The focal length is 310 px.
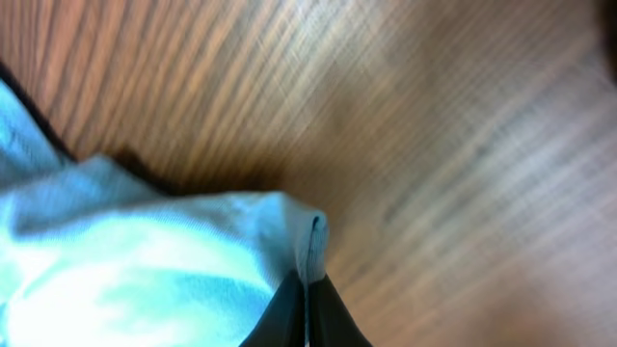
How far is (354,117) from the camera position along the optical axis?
0.121m

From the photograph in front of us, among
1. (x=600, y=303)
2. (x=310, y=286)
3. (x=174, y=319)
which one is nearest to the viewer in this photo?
(x=310, y=286)

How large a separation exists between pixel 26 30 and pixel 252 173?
11.7 centimetres

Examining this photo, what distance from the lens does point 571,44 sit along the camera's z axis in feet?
0.309

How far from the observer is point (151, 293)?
16.4cm

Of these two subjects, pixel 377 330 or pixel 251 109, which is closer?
pixel 251 109

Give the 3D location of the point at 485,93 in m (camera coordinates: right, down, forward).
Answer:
(0.061, -0.027, 0.106)

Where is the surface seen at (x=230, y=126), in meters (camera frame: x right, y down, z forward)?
(-0.032, -0.020, 0.136)

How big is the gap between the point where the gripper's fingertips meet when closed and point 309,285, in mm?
13

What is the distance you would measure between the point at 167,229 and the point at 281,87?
0.083 m

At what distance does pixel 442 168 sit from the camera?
0.401ft

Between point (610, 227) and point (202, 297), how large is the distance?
6.96 inches

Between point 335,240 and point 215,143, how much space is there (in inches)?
2.87

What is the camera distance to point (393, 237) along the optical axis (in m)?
0.143

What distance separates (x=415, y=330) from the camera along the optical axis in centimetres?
16.9

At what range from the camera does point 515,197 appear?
0.397 ft

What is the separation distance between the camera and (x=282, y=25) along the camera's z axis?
11.1 cm

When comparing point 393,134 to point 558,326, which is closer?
point 393,134

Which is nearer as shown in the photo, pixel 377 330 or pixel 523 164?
pixel 523 164

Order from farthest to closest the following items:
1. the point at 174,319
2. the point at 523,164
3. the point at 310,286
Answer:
1. the point at 174,319
2. the point at 523,164
3. the point at 310,286

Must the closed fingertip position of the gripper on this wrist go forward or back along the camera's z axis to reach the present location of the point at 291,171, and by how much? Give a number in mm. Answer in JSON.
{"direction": "forward", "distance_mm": 44}

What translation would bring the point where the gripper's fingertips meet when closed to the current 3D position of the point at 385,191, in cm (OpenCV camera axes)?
(3.4, -2.7, 3.8)

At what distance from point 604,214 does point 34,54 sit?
0.811 ft

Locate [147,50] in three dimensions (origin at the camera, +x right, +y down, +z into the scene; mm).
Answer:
(-65, -50, 128)

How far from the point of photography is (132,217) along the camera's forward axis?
0.145 m

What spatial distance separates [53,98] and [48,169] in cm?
4.0

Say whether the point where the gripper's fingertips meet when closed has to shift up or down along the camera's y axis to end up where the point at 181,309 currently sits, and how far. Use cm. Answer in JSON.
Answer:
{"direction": "down", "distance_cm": 3.7}
